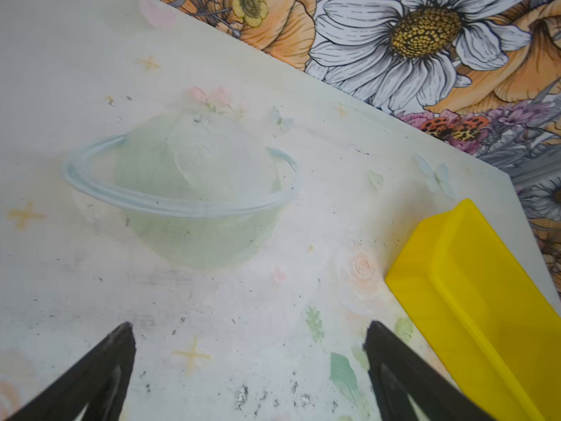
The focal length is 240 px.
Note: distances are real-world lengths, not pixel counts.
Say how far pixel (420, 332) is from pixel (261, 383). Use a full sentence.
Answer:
The Euclidean distance from pixel (420, 332) to pixel (261, 383) measures 249 millimeters.
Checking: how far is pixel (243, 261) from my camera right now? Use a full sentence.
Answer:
The z-distance from the camera to pixel (243, 261) is 264 millimeters.
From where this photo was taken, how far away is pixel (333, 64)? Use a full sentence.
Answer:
The distance between the lens and pixel (333, 64) is 443 millimeters.
